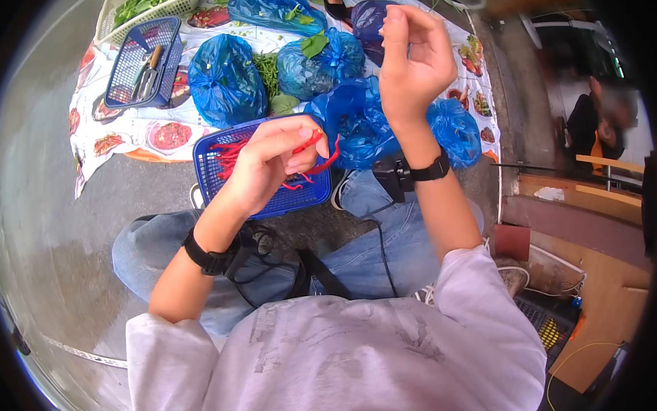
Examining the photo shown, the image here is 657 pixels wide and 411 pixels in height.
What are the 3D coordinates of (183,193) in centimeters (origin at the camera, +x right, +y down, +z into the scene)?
(-49.7, -4.3, 64.1)

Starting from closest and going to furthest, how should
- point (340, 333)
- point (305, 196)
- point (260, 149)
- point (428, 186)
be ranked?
1. point (260, 149)
2. point (340, 333)
3. point (428, 186)
4. point (305, 196)

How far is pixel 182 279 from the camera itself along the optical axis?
214 millimetres

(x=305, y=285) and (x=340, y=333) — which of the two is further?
(x=305, y=285)

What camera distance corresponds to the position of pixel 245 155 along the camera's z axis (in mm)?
197

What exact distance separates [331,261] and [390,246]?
0.466 feet

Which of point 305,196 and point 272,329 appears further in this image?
point 305,196

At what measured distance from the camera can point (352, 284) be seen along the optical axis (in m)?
0.452

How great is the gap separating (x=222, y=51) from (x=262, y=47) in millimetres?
196

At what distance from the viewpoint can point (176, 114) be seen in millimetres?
579

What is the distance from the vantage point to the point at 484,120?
3.560 ft

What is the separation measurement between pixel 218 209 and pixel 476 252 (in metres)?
0.342

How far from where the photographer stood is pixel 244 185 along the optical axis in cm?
21.1

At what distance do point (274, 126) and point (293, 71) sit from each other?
20.18 inches

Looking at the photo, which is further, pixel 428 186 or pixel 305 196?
pixel 305 196

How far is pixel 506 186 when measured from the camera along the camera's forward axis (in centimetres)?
117.3

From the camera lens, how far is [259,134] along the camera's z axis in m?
0.219

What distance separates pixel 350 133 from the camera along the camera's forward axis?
0.760 meters

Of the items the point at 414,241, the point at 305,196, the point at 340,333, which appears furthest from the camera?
the point at 305,196

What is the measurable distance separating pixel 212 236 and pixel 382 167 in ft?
0.722

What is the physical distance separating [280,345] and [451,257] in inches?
10.19

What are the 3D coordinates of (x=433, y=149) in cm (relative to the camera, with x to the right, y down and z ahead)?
(12.9, -6.9, 24.6)

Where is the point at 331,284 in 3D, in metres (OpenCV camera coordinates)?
(0.007, 0.171, 0.462)
